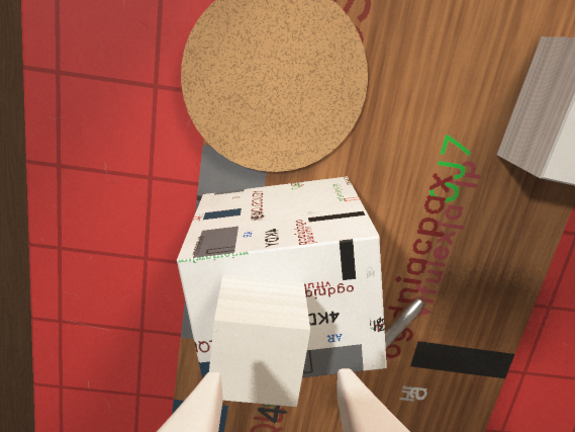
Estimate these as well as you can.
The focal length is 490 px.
Prompt: Is the plug at column 402, row 320 or the surface at column 34, row 12 the nearer one?
1. the surface at column 34, row 12
2. the plug at column 402, row 320
Response: 1

Prompt: Checking: how far is the box at column 297, row 250 from my camera right now?
1. 0.047 m
2. 0.124 m
3. 0.201 m
4. 0.076 m
Response: 3

Prompt: From this vantage point, how far off is the coaster at column 274, row 75?
1. 0.257 m
2. 0.135 m
Response: 1

Prompt: For my depth test, please say which of the surface at column 107, row 9 and the block at column 260, row 340 is the farther object.
1. the surface at column 107, row 9
2. the block at column 260, row 340
Response: 1

Prompt: Determine whether the surface at column 31, row 54 or the surface at column 445, row 338 is closer to the camera.
1. the surface at column 445, row 338
2. the surface at column 31, row 54
Response: 2

